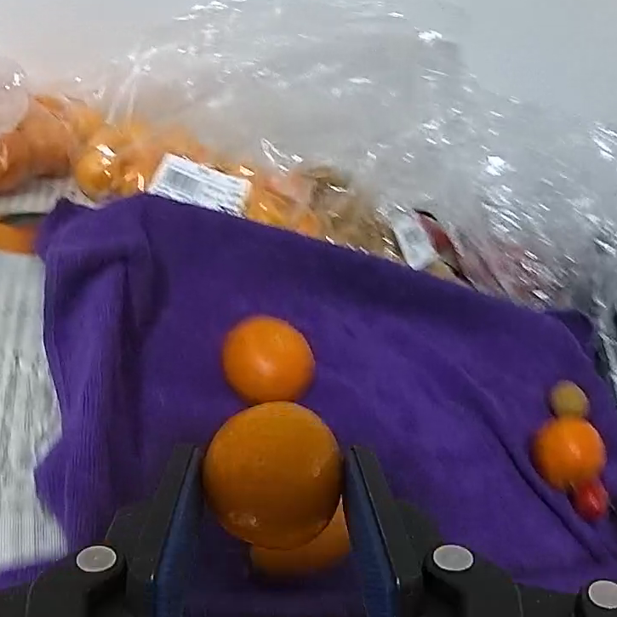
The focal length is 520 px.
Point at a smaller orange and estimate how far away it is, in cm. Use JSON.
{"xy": [567, 451], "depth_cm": 25.2}
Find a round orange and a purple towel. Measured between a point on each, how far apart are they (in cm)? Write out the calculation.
Round orange: at (273, 463), depth ≈ 11.2 cm
Purple towel: at (434, 374), depth ≈ 30.4 cm
Gap in the image plane ≈ 9.7 cm
Depth gap = 30.4 − 11.2 = 19.2 cm
Total distance = √(gap in the image plane² + depth gap²) = √(9.7² + 19.2²) = 21.5 cm
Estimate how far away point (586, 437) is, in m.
0.25
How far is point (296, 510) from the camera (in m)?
0.11
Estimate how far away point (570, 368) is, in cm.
34.6
